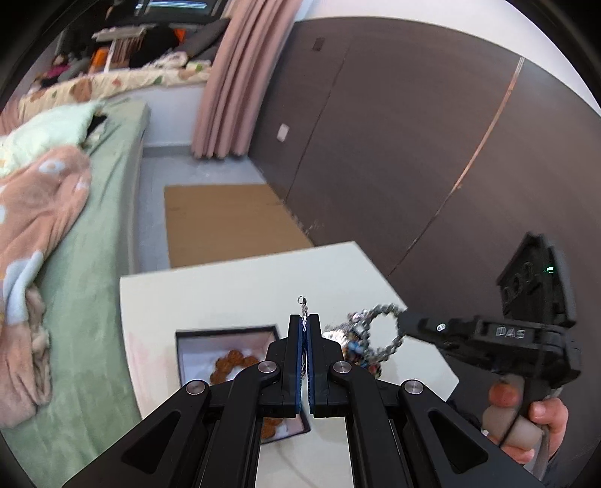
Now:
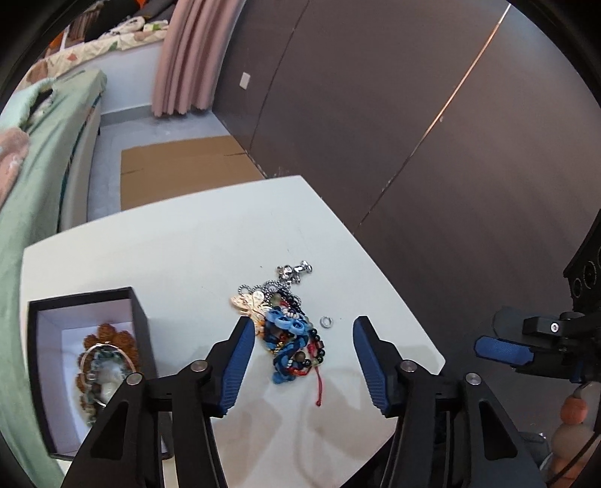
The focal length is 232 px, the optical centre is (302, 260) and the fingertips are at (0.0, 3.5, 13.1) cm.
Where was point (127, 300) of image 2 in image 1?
[264, 334]
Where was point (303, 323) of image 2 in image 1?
[372, 350]
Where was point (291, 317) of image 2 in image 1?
[363, 347]
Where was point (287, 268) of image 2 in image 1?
[355, 314]
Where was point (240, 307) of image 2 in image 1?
[329, 339]
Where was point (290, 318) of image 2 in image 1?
[363, 348]
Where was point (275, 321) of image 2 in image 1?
[355, 349]
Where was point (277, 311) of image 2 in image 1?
[355, 343]
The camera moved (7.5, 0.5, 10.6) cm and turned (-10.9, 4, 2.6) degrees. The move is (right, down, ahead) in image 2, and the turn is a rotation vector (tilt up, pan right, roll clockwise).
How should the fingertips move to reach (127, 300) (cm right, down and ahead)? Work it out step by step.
Match in image 1: (264, 334)
Lens distortion: too large to triangulate
Estimated depth ~ 12.9 cm
Right of the camera ~ -12.5 cm
Down from the camera ~ 2.8 cm
Offset = (right, down, depth) - fingertips = (-12.5, 2.8, 12.9) - (0.0, 3.5, 13.1) = (-12.5, -0.7, -0.2) cm
Between the fingers? no
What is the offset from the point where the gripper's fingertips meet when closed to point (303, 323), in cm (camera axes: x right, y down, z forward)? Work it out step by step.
Match in image 1: (372, 350)
Lens distortion: too large to triangulate
Estimated depth ~ 20.0 cm
Right of the camera = (x - centre x) * depth / focal length = (303 - 302) * 20.0 / 232 = 0.1 cm
Down from the camera = (y - centre y) * depth / focal length = (323 - 260) * 20.0 / 232 = 5.4 cm
Offset = (right, down, depth) - fingertips = (0.1, 5.4, 20.0) - (0.0, 3.5, 13.1) = (0.1, 1.9, 6.9) cm
Between the fingers? no
